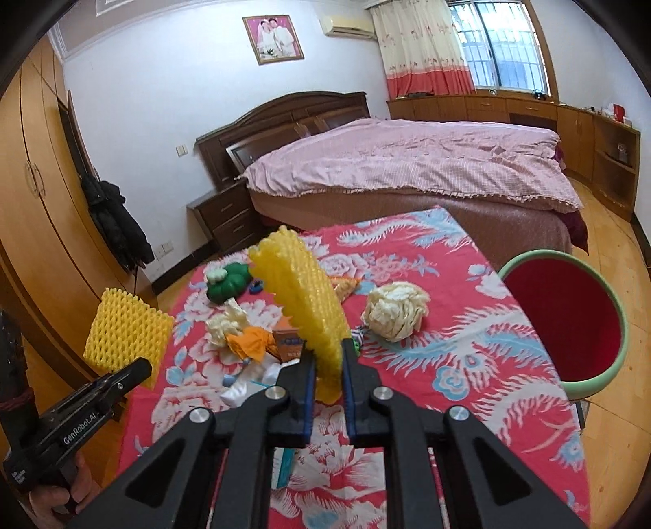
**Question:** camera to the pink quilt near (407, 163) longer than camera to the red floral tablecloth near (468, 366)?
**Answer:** Yes.

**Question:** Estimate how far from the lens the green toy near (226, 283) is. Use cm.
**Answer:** Approximately 40 centimetres.

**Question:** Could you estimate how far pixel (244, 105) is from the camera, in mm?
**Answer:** Pixel (244, 105) sits about 1727 millimetres away.

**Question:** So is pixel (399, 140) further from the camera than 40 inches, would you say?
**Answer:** Yes.

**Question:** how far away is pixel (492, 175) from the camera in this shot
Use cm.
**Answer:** It's 60 centimetres away.

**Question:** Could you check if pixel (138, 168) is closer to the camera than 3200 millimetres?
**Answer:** Yes.

